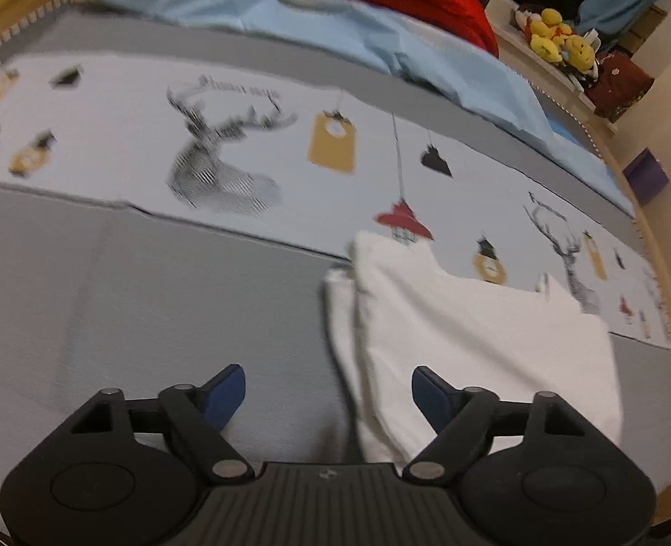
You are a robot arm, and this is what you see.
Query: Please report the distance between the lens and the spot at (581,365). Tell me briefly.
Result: 16 in from the camera.
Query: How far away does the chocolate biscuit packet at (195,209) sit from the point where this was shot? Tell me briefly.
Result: I don't see any chocolate biscuit packet in this image.
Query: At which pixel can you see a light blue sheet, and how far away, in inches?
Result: (385,42), 23 in
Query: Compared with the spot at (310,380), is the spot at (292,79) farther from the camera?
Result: Yes
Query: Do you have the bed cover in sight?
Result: Yes
